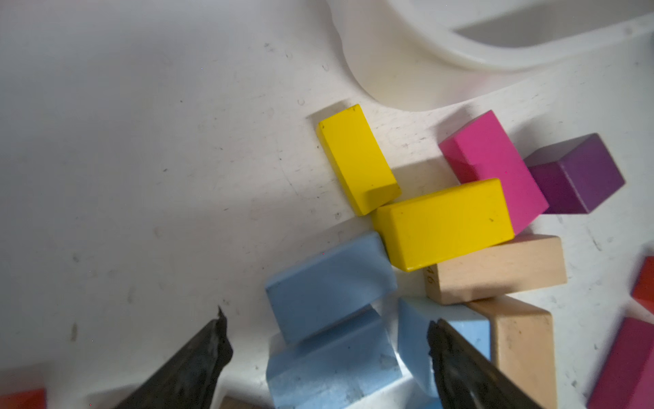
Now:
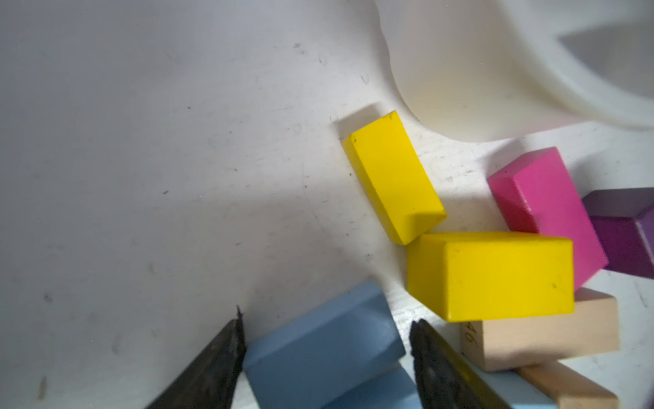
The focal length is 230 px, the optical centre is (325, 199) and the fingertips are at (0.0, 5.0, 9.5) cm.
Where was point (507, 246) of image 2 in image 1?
[444, 197]
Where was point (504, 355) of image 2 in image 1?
[458, 290]
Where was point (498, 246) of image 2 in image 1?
[436, 199]
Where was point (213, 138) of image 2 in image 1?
[202, 125]
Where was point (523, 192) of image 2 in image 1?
[464, 149]
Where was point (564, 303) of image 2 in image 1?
[504, 232]
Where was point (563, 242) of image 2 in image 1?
[492, 182]
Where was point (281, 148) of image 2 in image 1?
[258, 129]
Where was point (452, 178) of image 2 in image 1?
[408, 144]
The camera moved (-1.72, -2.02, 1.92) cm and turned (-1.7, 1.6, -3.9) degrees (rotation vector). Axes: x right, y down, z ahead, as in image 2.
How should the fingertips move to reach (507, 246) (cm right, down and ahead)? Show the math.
In image 1: (444, 197)
Lens distortion: small
Corrected for the turn = (444, 197) rotated by (1.7, -1.6, 3.9) degrees = (436, 198)
Disparity in x = 436 − 507 = -71 px
Pixels from centre = 436 − 325 = 111 px
Depth = (focal length × move right − pixels from centre × move ahead) ÷ disparity = (230 × (-1.72) − 111 × 1.92) ÷ (-71) = (-395.6 − 213.12) ÷ (-71) = -608.72 ÷ (-71) = 8.6 cm
Right of the camera ≈ 6.8 cm
Down from the camera ≈ 1.6 cm
From the fingertips = (right, down, depth) − fingertips = (6.8, 1.6, 8.6) − (0.0, 5.0, 9.5) = (6.8, -3.4, -0.9) cm
Between the fingers? no
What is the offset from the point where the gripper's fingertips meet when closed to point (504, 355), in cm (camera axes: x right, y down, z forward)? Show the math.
In image 1: (458, 290)
Lens distortion: small
Corrected for the turn = (458, 290) rotated by (1.7, -1.6, 3.9) degrees = (442, 289)
Disparity in y = 289 − 355 = -66 px
Pixels from centre = 289 − 199 = 90 px
Depth = (focal length × move down − pixels from centre × move ahead) ÷ disparity = (230 × (-2.02) − 90 × 1.92) ÷ (-66) = (-464.6 − 172.8) ÷ (-66) = -637.4 ÷ (-66) = 9.7 cm
Right of the camera ≈ 7.6 cm
Down from the camera ≈ 6.2 cm
From the fingertips = (right, down, depth) − fingertips = (7.6, 6.2, 9.7) − (0.0, 5.0, 9.5) = (7.6, 1.2, 0.2) cm
Between the fingers? no
